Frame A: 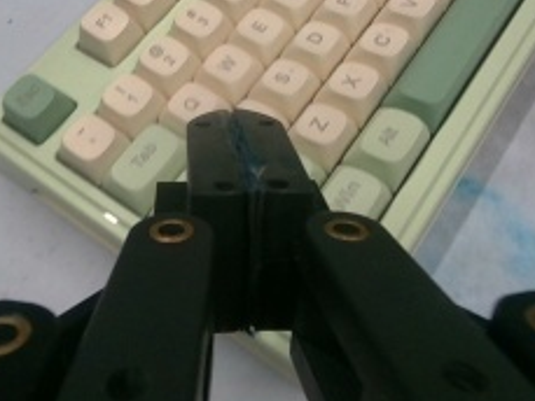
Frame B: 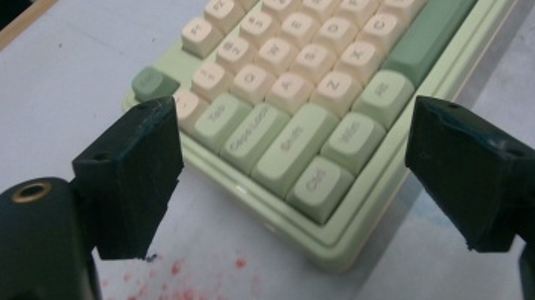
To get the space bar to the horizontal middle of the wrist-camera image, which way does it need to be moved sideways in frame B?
left
